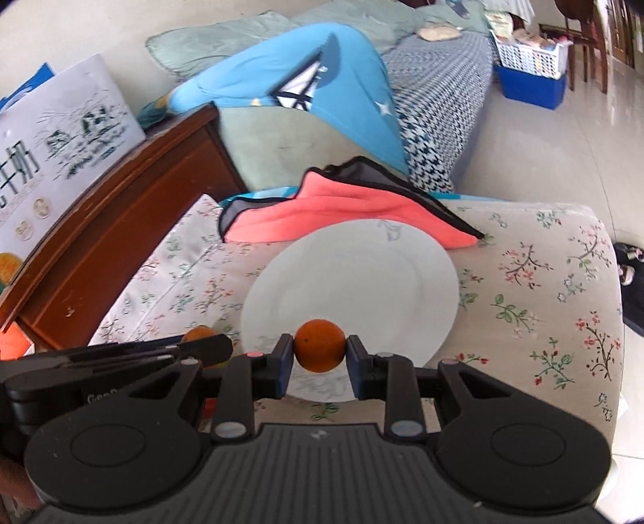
Question: Depth to pixel (557, 206), please.
Answer: About 26.0 cm.

Question: I'd like the distance from the camera to pixel (113, 365).
Answer: About 10.6 cm.

Question: Tell me the distance from the viewpoint to pixel (212, 32).
Answer: About 65.3 cm.

Question: Pixel (204, 37) and pixel (451, 190): which one is nearer to the camera?
Answer: Pixel (451, 190).

Question: Which is nearer in depth, pixel (375, 402) or pixel (464, 34)?
Answer: Pixel (375, 402).

